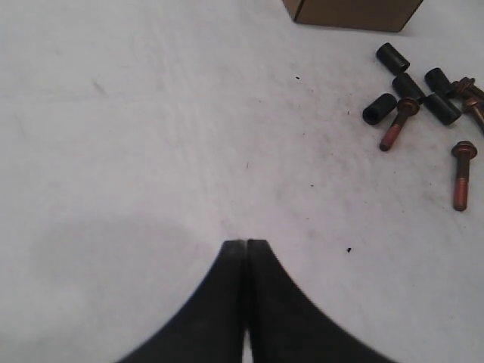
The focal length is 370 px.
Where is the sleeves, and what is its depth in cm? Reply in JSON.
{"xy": [393, 57], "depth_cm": 39.1}
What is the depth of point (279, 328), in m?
0.071
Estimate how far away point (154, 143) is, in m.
0.257
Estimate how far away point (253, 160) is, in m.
0.274
